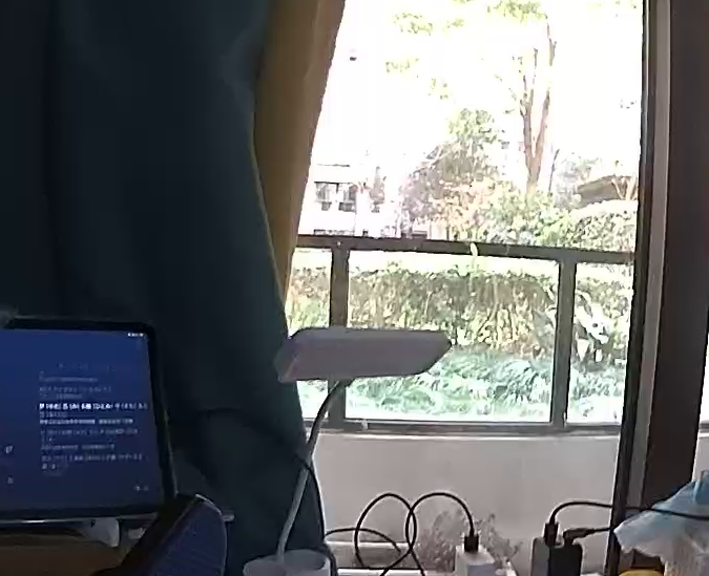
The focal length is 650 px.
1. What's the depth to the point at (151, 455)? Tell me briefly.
50.9 cm or so.
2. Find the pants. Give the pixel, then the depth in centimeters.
No pants in view, so I can't say.
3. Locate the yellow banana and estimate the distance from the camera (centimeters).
No yellow banana in view, so I can't say.
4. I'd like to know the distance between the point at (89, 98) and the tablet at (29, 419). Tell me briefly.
~27.1 cm
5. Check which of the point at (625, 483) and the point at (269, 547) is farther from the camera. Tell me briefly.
The point at (625, 483) is deeper.
